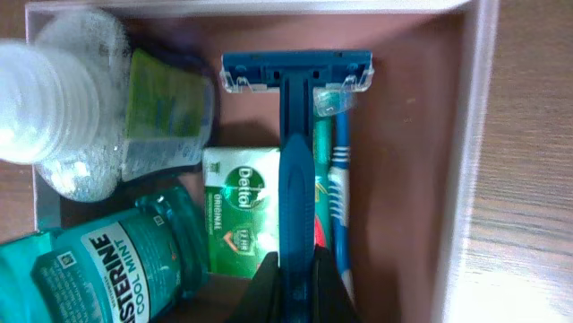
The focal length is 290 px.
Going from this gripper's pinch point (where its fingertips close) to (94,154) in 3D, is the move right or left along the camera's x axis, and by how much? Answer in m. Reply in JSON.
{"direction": "left", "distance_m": 0.078}

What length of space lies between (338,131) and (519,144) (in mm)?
112

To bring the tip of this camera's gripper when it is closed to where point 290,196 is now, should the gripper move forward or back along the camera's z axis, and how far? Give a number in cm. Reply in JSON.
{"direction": "back", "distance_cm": 1.7}

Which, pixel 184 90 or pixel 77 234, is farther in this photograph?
pixel 184 90

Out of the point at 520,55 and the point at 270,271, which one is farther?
the point at 520,55

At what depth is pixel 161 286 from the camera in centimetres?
16.8

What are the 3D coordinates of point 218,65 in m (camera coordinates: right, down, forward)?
(-0.047, -0.069, 0.210)

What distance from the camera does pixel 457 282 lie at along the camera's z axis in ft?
0.632

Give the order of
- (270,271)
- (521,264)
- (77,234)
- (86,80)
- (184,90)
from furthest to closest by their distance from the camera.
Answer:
(521,264)
(184,90)
(77,234)
(86,80)
(270,271)

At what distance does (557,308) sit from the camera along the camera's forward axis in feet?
0.596

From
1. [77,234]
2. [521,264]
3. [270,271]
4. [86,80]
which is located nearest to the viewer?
[270,271]

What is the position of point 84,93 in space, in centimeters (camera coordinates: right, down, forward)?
(-7.4, -2.5, 10.7)

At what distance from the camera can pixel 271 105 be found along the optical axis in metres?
0.206

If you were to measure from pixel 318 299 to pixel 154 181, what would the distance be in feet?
0.583

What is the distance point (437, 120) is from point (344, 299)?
0.160 metres

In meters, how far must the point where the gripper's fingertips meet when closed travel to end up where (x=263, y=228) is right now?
0.091

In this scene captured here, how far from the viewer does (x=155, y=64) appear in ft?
0.453

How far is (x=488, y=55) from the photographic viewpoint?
177 mm

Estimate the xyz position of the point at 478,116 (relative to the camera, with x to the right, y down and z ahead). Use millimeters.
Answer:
(122, -28, 181)

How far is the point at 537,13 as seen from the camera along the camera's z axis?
170 mm

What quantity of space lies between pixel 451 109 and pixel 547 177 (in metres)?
0.069

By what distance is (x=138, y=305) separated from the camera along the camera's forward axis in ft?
0.491

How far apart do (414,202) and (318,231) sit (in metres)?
0.068

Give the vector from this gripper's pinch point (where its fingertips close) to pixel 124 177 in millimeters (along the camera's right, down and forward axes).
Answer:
(-73, -27, 38)

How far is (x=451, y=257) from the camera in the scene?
192 millimetres

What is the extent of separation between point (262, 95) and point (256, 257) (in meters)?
0.110
